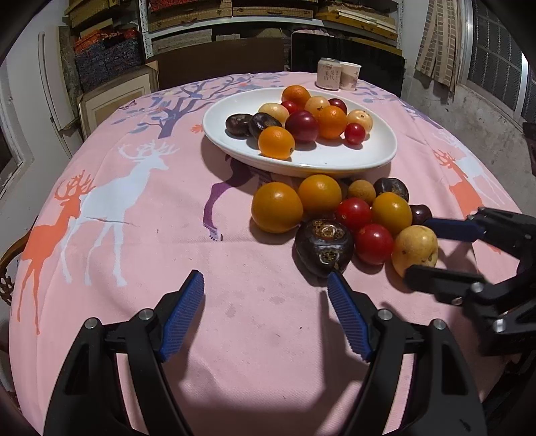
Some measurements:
I'm curious how wide the orange seen at (x=276, y=205) is. Tell me briefly. Answer: Probably around 0.037 meters.
How much distance lies between the red tomato seen at (x=373, y=241) and the white plate seen at (x=334, y=158), point to point? Tell me briefly. Answer: Roughly 0.125 meters.
depth of the yellow fruit seen at (x=415, y=244)
Tell me briefly. Answer: Close to 0.111 meters.
